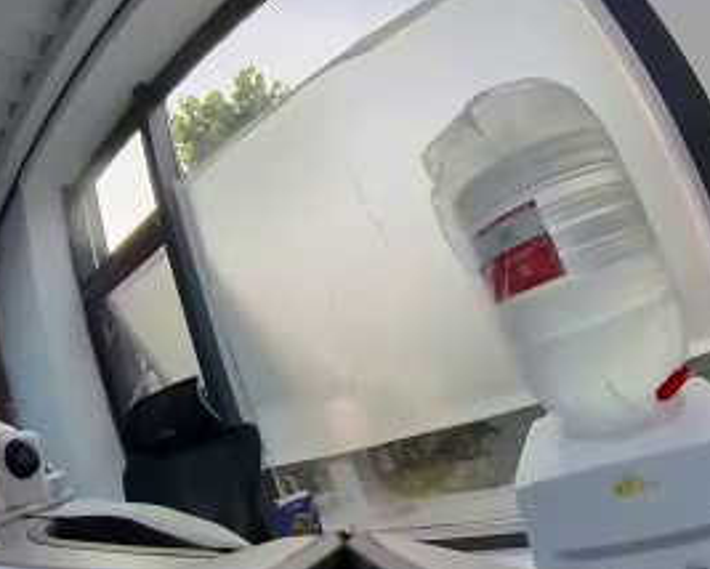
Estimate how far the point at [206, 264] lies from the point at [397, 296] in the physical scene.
86.0 cm

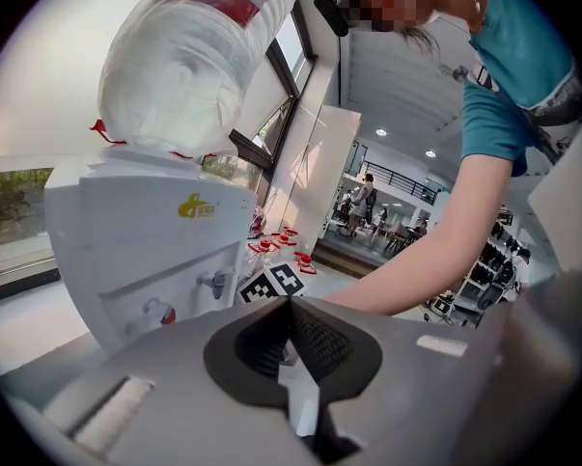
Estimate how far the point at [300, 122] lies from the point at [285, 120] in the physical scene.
16.0 cm

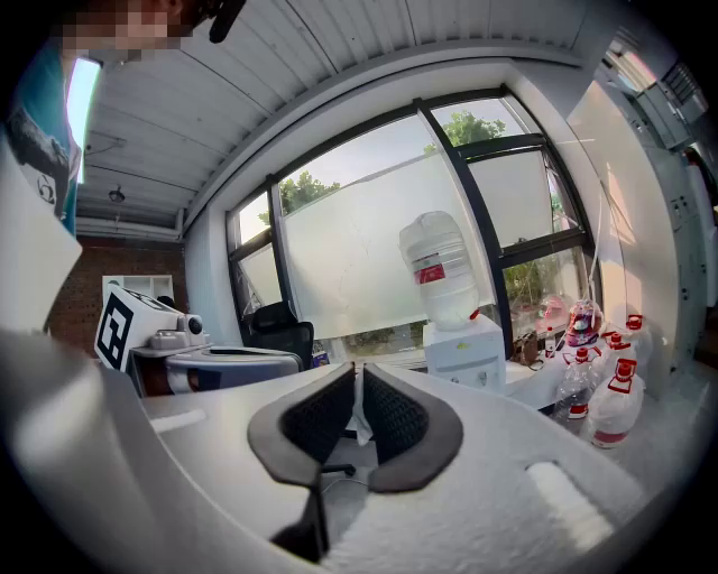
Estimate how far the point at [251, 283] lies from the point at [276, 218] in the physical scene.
90.6 cm

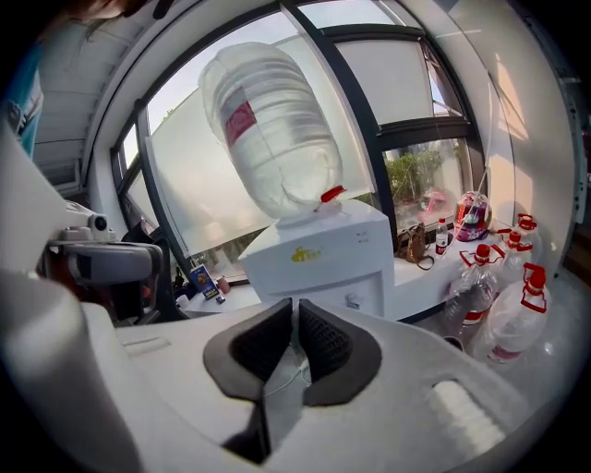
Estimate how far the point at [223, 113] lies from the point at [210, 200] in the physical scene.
85.8 cm

